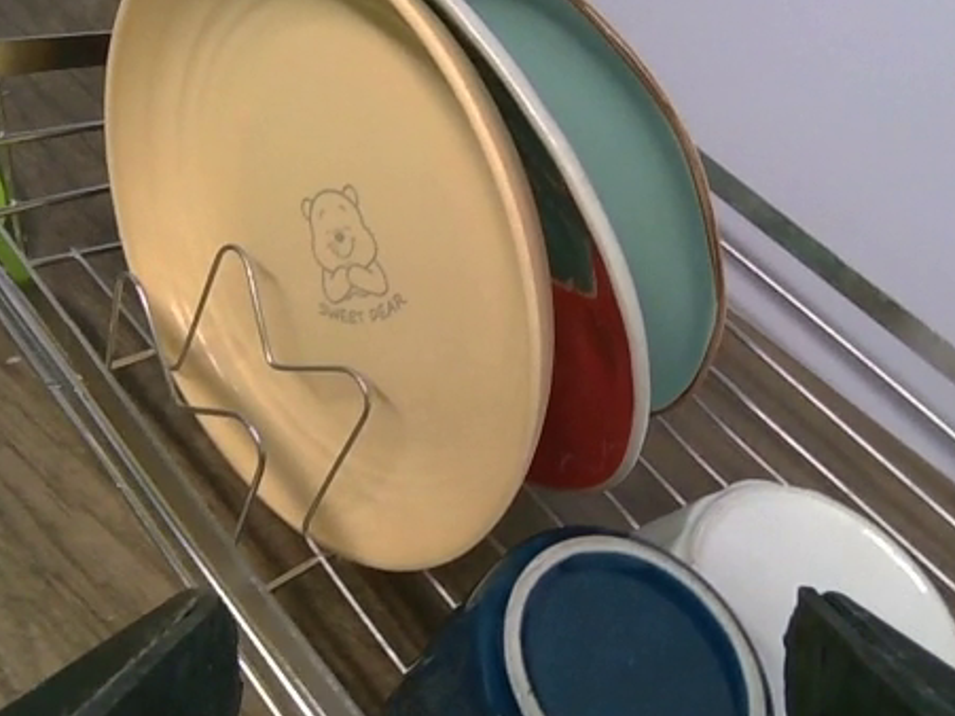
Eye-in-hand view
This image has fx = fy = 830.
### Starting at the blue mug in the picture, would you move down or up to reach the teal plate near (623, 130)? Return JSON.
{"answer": "up"}

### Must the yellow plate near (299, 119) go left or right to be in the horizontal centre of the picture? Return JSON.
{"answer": "right"}

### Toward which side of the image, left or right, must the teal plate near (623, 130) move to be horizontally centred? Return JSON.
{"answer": "left"}

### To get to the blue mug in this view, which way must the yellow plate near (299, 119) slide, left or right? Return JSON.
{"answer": "right"}

